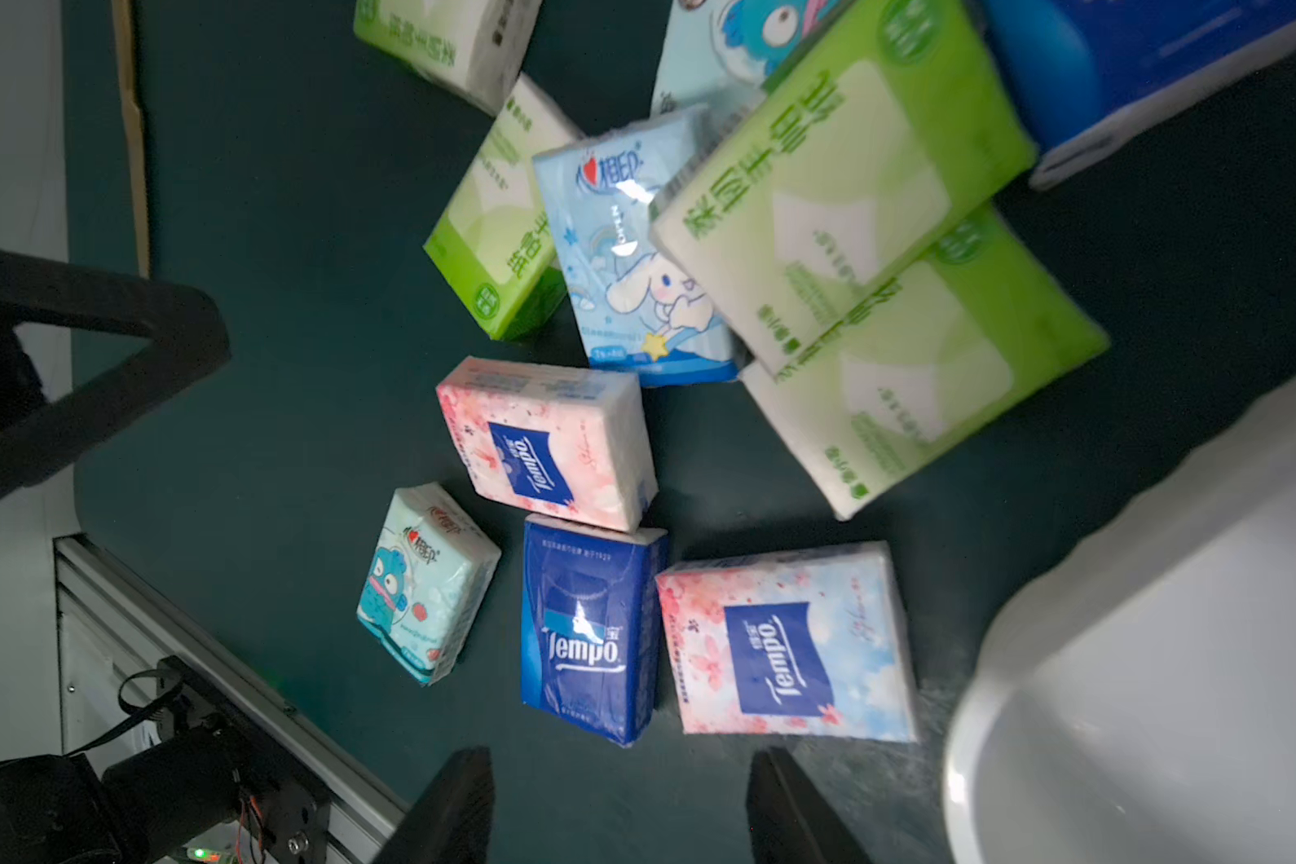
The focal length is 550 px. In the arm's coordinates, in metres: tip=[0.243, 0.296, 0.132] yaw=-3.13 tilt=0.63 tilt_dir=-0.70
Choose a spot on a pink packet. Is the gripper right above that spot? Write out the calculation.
Pink packet: pixel (790, 649)
Spot straight below the gripper: (757, 632)
Offset right in the image ≈ 0.010 m
Offset up in the image ≈ -0.004 m
Image right, in the arm's axes = (cos(yaw), sin(yaw)) = (cos(-3.13), sin(-3.13)) = (-1.000, -0.012)
Image up, in the arm's axes = (-sin(yaw), cos(yaw)) = (0.012, -1.000)
Move = offset right × image right + offset up × image up = 0.010 × (-1.000, -0.012) + (-0.004) × (0.012, -1.000) = (-0.010, 0.004) m
Target = tip + move = (0.243, 0.296) + (-0.010, 0.004) = (0.233, 0.300) m
Length of the move = √((-0.010)² + 0.004²) = 0.011 m
Lined up (within 0.02 m)? 0.011 < 0.02, so yes
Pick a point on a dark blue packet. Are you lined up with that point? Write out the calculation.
Dark blue packet: pixel (590, 629)
Spot straight below the gripper: (757, 632)
Offset right in the image ≈ -0.060 m
Offset up in the image ≈ -0.008 m
Image right, in the arm's axes = (cos(yaw), sin(yaw)) = (cos(-3.13), sin(-3.13)) = (-1.000, -0.012)
Image up, in the arm's axes = (-sin(yaw), cos(yaw)) = (0.012, -1.000)
Move = offset right × image right + offset up × image up = -0.060 × (-1.000, -0.012) + (-0.008) × (0.012, -1.000) = (0.060, 0.009) m
Target = tip + move = (0.243, 0.296) + (0.060, 0.009) = (0.303, 0.305) m
Length of the move = √(0.060² + 0.009²) = 0.061 m
Lined up (within 0.02 m)? 0.061 ≥ 0.02, so no
